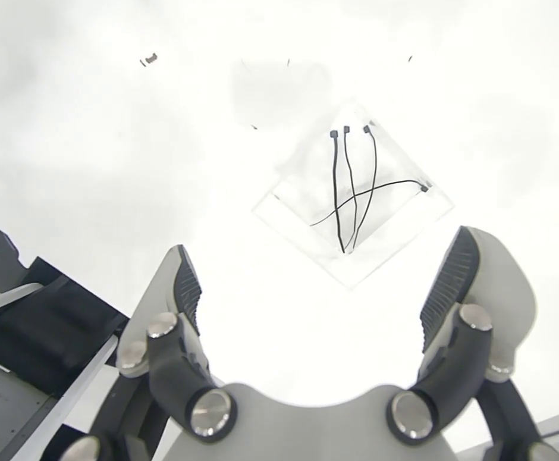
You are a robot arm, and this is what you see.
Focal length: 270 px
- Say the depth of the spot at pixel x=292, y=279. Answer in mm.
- Approximately 246 millimeters.
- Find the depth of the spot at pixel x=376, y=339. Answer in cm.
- 26.1 centimeters.
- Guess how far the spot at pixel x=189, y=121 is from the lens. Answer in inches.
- About 7.9 inches.
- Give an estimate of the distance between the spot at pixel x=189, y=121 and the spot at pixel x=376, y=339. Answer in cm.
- approx 25.8 centimeters
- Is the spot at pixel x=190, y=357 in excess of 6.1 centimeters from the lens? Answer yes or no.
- yes
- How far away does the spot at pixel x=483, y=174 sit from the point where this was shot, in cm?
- It's roughly 17.4 centimeters from the lens.
